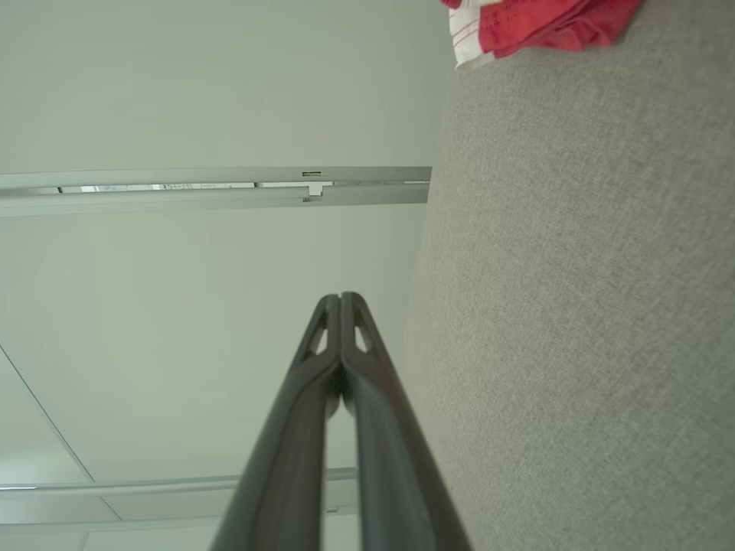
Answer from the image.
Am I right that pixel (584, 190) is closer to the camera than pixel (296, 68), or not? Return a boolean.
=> true
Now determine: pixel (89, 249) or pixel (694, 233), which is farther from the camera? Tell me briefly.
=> As for pixel (89, 249) and pixel (694, 233), the farther away is pixel (89, 249).
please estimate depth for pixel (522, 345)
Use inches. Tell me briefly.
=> From the lens, pixel (522, 345) is about 9.0 inches away.
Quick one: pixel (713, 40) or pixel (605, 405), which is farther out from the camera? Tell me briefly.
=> Between pixel (605, 405) and pixel (713, 40), the object deeper in the scene is pixel (605, 405).
